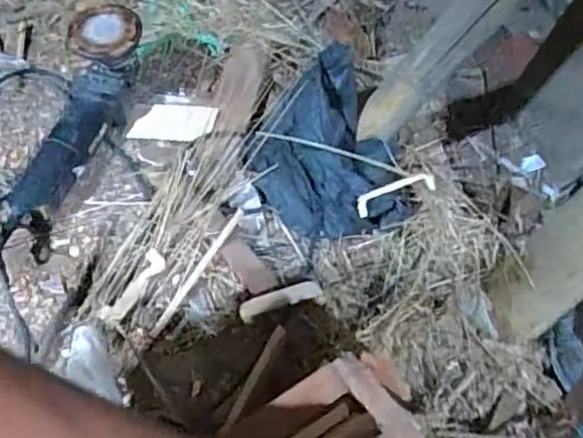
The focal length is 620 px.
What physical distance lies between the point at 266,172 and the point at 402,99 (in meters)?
0.186

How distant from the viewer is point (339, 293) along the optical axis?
2.367 feet

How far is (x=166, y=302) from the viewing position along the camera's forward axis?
0.734m

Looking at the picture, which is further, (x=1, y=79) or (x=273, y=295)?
(x=1, y=79)

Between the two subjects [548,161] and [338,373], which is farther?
[548,161]

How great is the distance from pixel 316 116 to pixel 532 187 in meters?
0.314

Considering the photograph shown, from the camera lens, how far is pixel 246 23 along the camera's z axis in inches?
34.98

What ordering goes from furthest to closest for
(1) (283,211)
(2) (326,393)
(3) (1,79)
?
1. (3) (1,79)
2. (1) (283,211)
3. (2) (326,393)

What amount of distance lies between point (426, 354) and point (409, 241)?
0.141 meters

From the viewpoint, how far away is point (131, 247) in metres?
0.738

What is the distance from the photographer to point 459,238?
703 millimetres

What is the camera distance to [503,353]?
683mm

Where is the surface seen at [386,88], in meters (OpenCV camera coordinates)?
(0.113, -0.154, 0.739)

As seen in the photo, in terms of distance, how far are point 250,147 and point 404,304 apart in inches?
10.70

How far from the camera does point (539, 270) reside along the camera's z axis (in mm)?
629

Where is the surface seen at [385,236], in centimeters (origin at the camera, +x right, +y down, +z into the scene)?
(11.5, 2.1, 76.2)

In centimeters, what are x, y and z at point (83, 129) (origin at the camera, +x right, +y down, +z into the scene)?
(-26.3, -11.4, 78.9)

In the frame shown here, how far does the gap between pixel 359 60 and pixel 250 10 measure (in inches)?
6.76

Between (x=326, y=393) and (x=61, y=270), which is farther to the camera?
(x=61, y=270)

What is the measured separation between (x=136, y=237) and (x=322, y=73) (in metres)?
0.303

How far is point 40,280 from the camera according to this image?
73.6 centimetres

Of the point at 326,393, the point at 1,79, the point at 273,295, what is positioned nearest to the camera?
the point at 326,393

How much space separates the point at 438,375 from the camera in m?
0.666
